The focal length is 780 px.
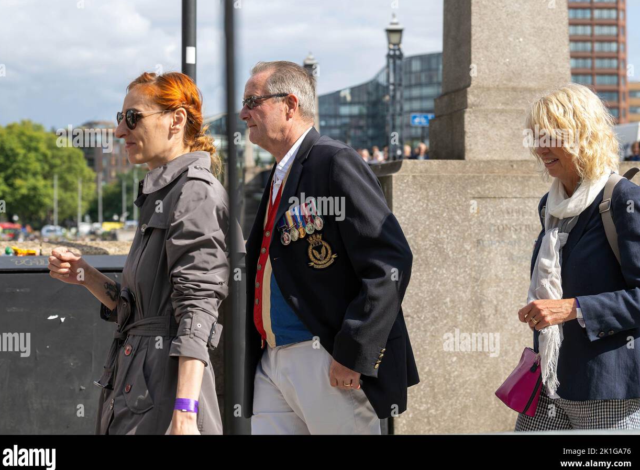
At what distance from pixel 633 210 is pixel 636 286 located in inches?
10.0

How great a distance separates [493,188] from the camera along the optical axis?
4960mm

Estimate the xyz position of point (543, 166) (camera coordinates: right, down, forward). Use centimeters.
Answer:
(94, -29, 329)

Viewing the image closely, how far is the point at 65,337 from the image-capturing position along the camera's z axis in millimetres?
4411

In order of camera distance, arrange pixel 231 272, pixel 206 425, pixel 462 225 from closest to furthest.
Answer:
pixel 206 425, pixel 231 272, pixel 462 225

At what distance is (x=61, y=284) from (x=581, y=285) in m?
2.90

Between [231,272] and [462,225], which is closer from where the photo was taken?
[231,272]

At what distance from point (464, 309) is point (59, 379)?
2448 millimetres

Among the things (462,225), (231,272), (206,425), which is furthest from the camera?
(462,225)

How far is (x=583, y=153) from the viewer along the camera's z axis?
2715mm

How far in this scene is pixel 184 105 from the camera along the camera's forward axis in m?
2.67

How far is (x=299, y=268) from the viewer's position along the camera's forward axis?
8.78 feet

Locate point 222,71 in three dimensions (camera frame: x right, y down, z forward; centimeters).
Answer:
(-41, -68, 328)

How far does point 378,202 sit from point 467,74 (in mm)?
3218

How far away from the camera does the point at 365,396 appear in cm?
269

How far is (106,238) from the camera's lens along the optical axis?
254 feet

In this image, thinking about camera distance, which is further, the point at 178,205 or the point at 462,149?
the point at 462,149

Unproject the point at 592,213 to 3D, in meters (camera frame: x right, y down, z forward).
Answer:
(0.94, -0.07, 2.71)

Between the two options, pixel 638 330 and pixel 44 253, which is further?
pixel 44 253

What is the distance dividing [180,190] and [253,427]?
0.94m

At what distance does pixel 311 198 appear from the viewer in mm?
2701

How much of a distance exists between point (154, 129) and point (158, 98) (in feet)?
0.34

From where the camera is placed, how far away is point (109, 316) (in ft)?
9.32
